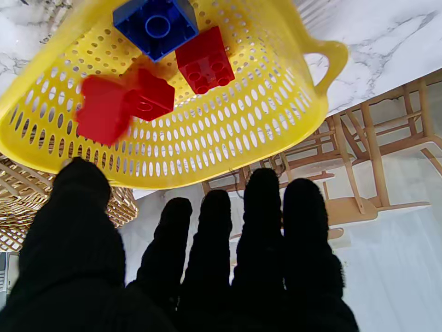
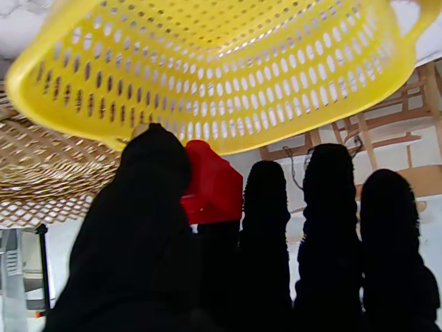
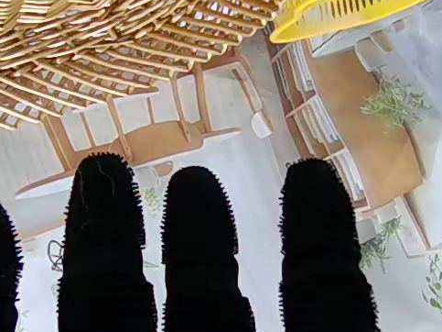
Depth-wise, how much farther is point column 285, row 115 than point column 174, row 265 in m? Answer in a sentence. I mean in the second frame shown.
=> Point column 285, row 115 is 0.158 m farther back.
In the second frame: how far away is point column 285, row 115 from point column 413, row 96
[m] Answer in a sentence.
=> I'd say 0.462 m.
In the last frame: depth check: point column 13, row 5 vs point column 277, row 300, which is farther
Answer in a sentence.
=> That's point column 277, row 300.
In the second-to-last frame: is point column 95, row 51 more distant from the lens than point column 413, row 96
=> Nope.
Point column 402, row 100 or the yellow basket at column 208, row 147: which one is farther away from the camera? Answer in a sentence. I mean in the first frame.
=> Point column 402, row 100 sits farther back.
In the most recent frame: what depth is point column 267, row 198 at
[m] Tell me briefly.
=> 0.916 m from the camera.
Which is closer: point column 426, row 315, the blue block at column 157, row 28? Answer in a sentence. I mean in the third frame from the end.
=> The nearer one is the blue block at column 157, row 28.
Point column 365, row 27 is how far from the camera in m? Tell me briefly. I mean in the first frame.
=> Roughly 0.198 m from the viewpoint.
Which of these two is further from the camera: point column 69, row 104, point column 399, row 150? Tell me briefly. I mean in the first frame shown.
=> Point column 399, row 150, I'd say.
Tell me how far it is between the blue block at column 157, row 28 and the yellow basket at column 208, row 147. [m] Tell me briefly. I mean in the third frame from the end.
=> Around 0.111 m.
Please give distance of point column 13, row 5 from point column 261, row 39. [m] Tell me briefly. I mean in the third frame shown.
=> Just about 0.752 m.
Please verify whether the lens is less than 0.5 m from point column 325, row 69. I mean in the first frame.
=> Yep.
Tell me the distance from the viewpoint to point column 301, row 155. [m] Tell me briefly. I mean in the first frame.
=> Roughly 0.627 m from the viewpoint.
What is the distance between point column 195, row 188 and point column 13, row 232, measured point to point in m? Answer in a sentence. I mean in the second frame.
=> That's roughly 1.985 m.
